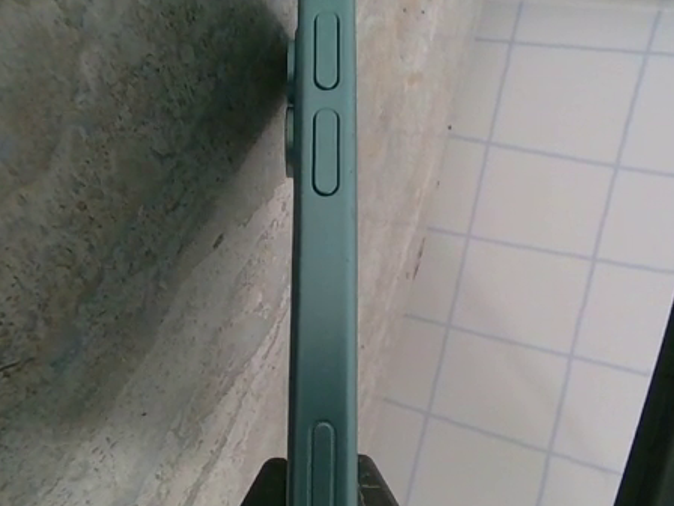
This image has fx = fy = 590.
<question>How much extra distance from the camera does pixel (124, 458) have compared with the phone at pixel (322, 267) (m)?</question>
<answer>0.045</answer>
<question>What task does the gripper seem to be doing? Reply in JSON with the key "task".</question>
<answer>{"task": "gripping or lining up to grip a phone held on its edge"}</answer>
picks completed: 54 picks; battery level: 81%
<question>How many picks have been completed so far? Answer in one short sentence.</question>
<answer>54 picks have been completed so far.</answer>
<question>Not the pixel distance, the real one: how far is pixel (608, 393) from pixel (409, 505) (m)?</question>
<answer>0.160</answer>
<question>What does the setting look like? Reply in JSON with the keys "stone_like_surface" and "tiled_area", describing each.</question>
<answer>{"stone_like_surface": "mottled grey and beige with dark specks", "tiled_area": "white with a grid of bluish-grey lines"}</answer>
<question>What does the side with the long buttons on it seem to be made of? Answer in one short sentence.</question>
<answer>It seems to be made of smooth, matte metal.</answer>
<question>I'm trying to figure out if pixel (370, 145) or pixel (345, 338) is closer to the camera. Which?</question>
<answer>pixel (345, 338)</answer>
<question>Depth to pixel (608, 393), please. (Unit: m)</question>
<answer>0.409</answer>
